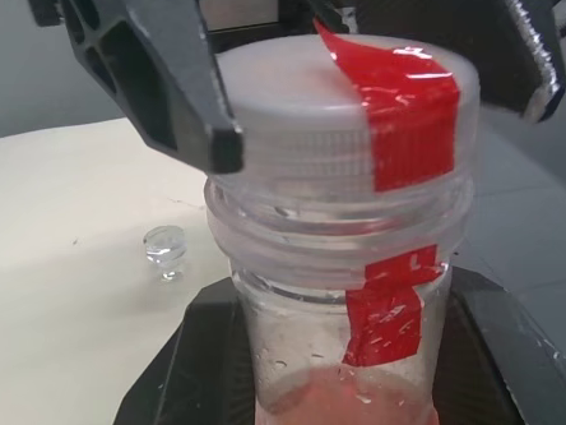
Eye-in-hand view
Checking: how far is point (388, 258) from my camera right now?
2.5 in.

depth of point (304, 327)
2.7 in.

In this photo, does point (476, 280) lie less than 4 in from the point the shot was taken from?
Yes.

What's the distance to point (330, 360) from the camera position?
2.8 in.

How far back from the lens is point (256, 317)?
2.9 in.

